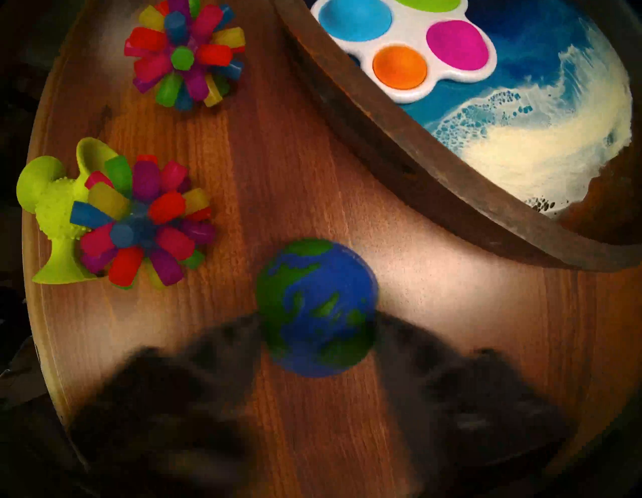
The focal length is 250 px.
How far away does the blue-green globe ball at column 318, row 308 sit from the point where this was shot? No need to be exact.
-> 4in
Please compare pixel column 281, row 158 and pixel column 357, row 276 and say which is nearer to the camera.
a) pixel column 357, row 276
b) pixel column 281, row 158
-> a)
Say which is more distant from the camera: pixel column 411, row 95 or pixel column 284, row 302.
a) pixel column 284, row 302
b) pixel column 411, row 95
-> b)
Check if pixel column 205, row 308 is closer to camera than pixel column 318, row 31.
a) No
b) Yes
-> a)
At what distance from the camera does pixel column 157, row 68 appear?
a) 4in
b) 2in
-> a)
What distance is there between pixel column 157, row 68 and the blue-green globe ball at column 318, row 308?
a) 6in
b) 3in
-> a)
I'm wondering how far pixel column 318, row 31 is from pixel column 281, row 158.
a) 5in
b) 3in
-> b)
